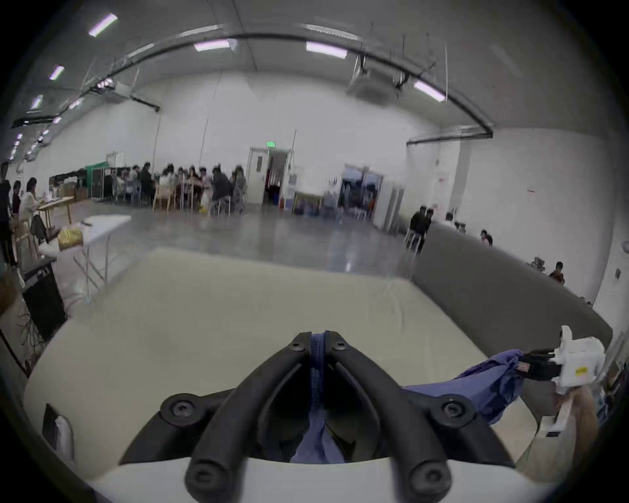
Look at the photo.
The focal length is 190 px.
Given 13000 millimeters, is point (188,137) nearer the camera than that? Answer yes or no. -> Yes.
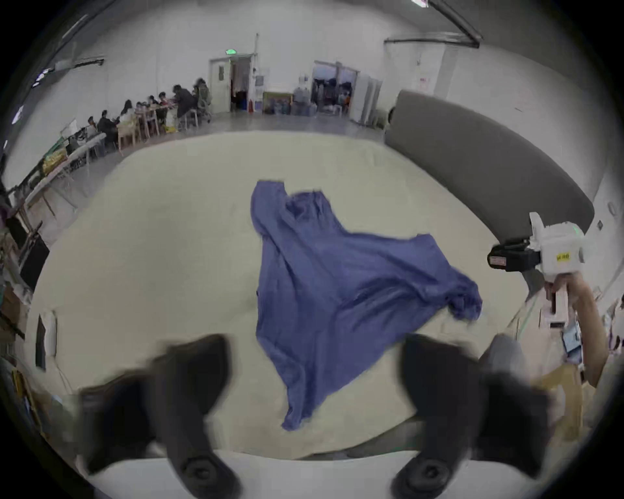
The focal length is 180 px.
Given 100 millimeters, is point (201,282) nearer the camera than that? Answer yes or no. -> No.
